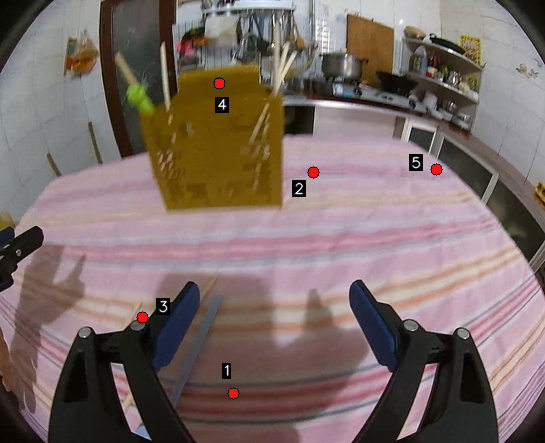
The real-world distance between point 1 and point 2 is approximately 11.4 inches.
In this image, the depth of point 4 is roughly 8.4 inches.
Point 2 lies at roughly 12.0 inches from the camera.
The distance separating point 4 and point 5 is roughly 16.8 inches.
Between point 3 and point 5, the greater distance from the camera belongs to point 5.
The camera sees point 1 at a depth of 4.1 inches.
